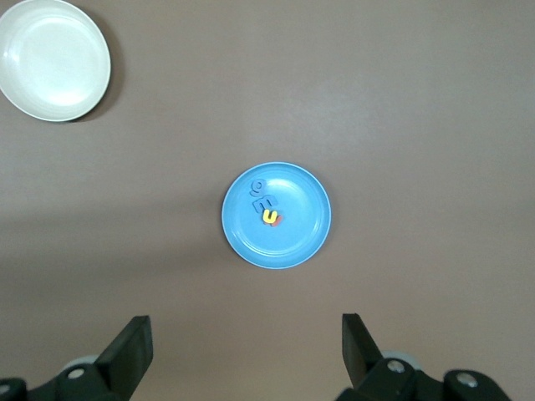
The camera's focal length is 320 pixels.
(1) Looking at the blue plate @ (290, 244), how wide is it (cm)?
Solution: 19.9 centimetres
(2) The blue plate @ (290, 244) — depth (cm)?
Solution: 61.2 centimetres
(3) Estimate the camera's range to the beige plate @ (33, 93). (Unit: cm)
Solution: 56.5 centimetres
